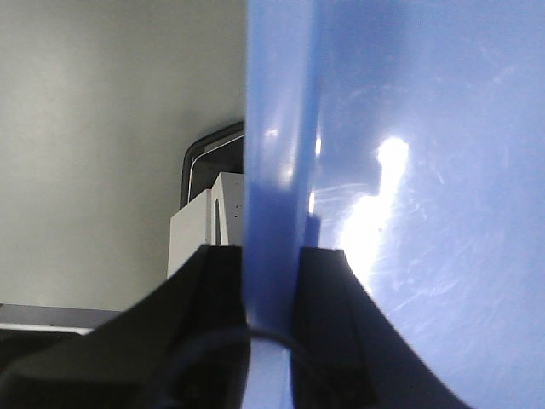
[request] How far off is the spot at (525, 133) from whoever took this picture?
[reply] 161 millimetres.
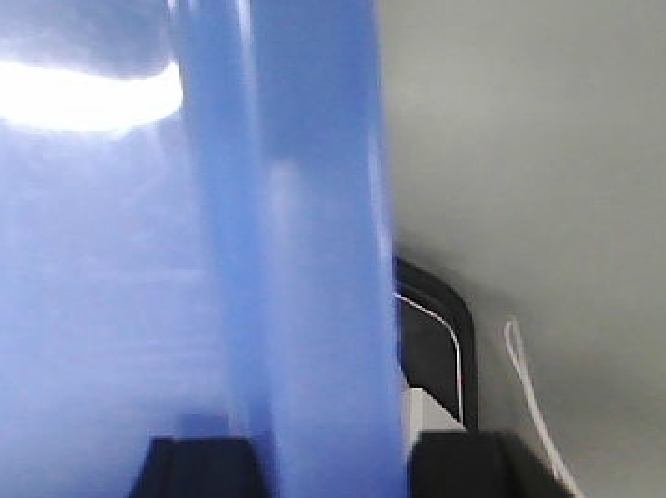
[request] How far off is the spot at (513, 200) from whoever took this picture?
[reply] 982 millimetres.
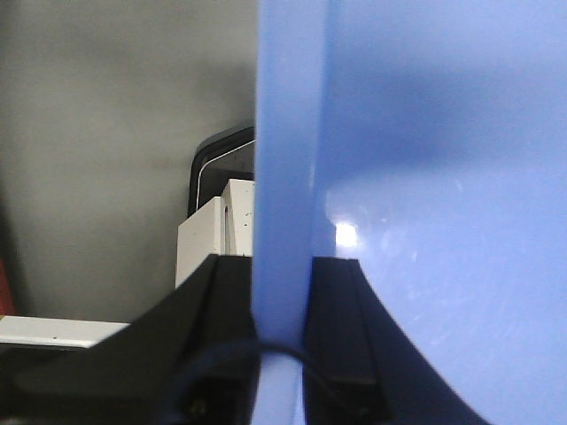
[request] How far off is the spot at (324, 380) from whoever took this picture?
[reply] 72 millimetres.
